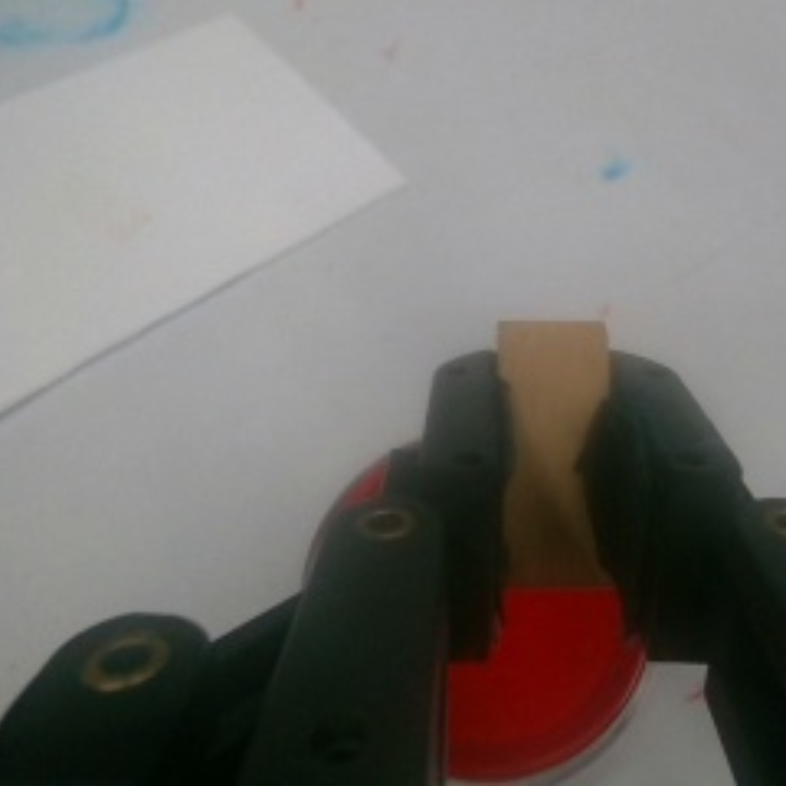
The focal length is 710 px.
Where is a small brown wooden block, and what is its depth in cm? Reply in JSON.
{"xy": [555, 352], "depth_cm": 9.8}
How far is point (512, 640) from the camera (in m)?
0.153
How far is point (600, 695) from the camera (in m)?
0.148
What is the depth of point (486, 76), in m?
0.261
